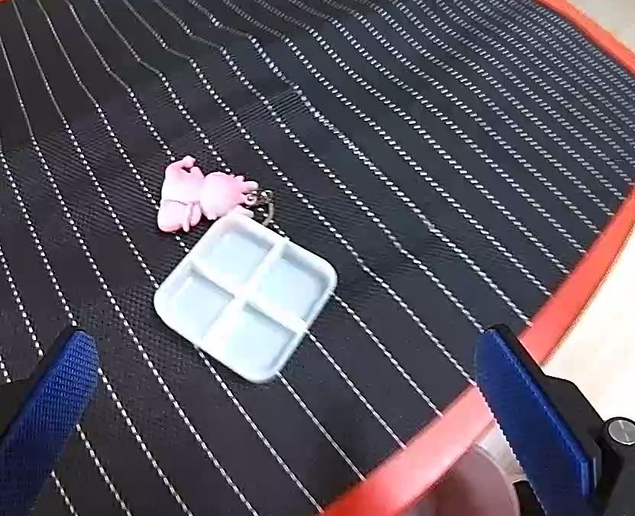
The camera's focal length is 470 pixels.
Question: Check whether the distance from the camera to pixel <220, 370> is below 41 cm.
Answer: Yep.

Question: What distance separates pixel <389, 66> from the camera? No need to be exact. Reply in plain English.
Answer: Depth: 28 cm.

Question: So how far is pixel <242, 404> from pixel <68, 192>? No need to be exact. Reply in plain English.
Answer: It's about 13 cm.

